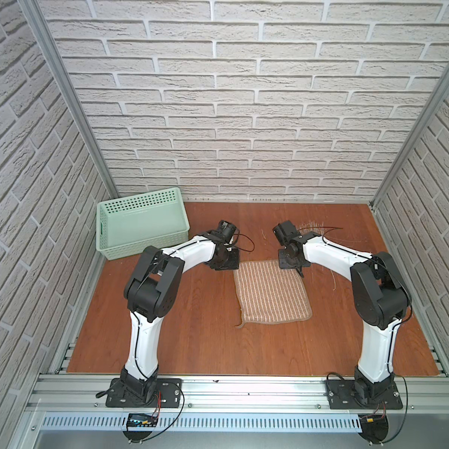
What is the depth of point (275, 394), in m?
0.77
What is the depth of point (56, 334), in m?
0.86
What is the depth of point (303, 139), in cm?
103.2
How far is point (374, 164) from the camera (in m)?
1.12
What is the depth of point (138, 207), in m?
1.18
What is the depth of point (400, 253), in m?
1.10
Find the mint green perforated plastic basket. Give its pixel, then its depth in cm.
(122, 226), 115.8 cm
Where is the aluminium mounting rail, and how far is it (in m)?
(247, 399), 0.757 m
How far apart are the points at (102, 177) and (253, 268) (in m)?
0.72
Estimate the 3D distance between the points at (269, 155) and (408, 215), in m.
0.59
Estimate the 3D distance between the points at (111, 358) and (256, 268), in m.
0.55
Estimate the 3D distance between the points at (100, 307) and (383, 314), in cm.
84.8
